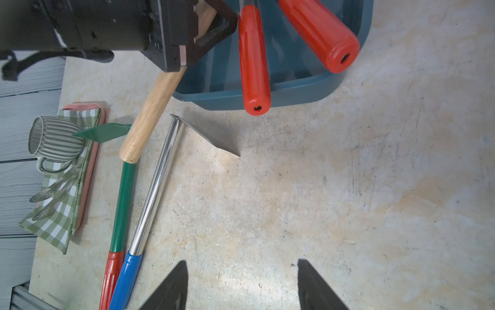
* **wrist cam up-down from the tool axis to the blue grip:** 8.8in down.
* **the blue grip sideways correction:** 8.2in left.
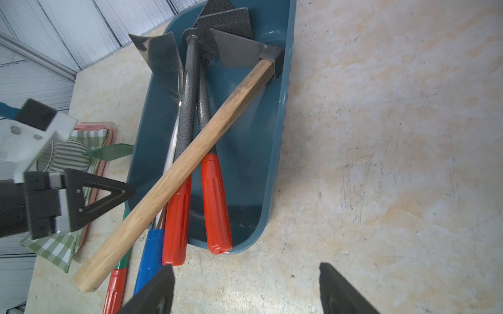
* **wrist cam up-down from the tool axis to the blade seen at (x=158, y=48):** 4.6in up.
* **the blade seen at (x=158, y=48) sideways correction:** 5.4in left.
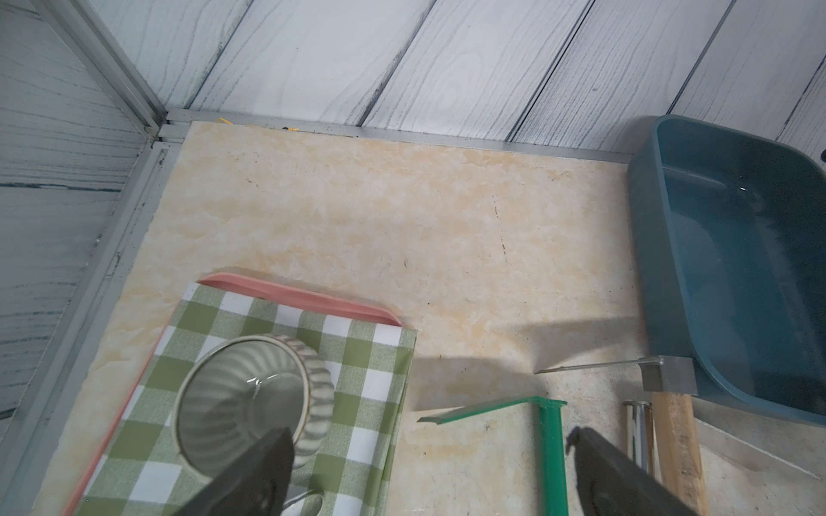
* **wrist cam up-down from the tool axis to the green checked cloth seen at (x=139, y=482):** 5.7in down.
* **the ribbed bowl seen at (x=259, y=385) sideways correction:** 5.7in left.
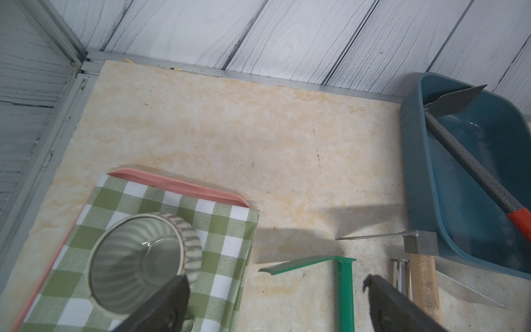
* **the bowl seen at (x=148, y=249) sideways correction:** 6.3in left.
